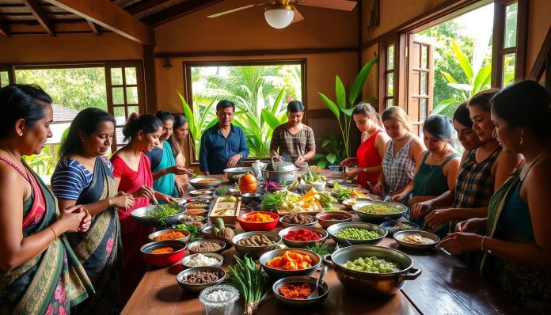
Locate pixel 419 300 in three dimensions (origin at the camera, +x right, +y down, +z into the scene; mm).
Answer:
(540, 537, 1471)

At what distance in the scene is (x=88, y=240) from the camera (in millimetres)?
2184

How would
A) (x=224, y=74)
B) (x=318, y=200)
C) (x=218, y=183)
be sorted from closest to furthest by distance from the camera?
1. (x=318, y=200)
2. (x=218, y=183)
3. (x=224, y=74)

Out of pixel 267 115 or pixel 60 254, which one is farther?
pixel 267 115

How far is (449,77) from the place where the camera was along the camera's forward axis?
4988mm

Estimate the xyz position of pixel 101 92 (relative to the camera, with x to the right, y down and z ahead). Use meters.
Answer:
(-4.70, -1.77, 10.60)

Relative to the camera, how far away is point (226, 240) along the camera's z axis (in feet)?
6.70

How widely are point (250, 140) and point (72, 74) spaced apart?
6.65 meters

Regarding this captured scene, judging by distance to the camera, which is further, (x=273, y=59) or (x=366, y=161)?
(x=273, y=59)

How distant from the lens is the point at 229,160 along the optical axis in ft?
14.8

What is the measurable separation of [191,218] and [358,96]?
4.83 m

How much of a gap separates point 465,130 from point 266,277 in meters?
1.45

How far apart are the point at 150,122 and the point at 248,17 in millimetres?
4399

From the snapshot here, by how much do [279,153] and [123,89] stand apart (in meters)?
3.31

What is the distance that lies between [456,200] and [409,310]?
1.17m

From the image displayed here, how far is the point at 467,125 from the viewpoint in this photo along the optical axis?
88.7 inches

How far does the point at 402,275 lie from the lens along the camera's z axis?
140cm

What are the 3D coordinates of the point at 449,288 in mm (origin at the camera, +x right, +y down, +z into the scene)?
(694, 523, 1563)

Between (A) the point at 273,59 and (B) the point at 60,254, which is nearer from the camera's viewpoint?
(B) the point at 60,254

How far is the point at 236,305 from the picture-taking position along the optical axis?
146 cm

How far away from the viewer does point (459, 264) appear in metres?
1.78

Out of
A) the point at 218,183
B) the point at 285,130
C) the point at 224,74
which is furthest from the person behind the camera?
the point at 224,74

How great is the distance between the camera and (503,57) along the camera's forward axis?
3170mm
